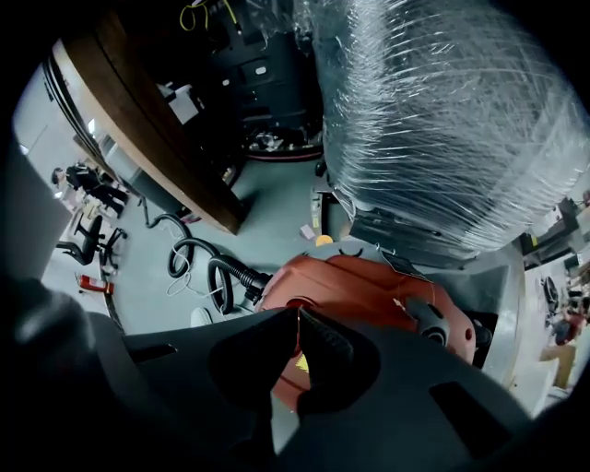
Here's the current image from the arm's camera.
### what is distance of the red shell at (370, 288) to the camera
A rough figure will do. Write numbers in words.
Thirteen centimetres.

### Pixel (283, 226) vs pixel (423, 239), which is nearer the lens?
Pixel (423, 239).

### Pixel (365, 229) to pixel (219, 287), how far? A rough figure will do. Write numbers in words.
Sixty-five centimetres.

